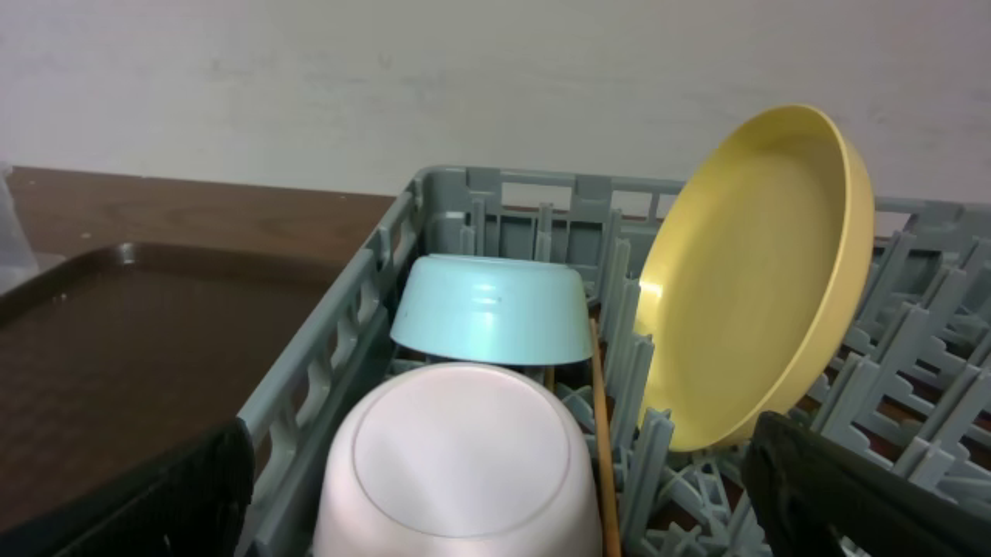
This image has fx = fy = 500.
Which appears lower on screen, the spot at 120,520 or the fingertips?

The spot at 120,520

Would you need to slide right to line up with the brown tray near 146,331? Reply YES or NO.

NO

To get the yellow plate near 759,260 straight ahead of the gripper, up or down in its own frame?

Down

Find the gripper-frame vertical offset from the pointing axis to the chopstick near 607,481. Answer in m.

0.135 meters down

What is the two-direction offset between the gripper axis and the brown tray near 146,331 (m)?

0.267 meters to the left, 0.127 meters down

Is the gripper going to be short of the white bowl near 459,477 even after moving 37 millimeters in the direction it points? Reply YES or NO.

YES

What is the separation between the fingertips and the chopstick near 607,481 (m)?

0.191 meters

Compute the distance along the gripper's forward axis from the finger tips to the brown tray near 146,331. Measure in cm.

25.7 centimeters

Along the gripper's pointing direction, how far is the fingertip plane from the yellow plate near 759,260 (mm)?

174 millimeters

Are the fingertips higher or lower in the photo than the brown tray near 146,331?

Lower

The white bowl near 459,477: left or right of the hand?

Left

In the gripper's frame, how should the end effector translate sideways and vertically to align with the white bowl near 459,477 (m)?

0.011 meters to the left, 0.065 meters down

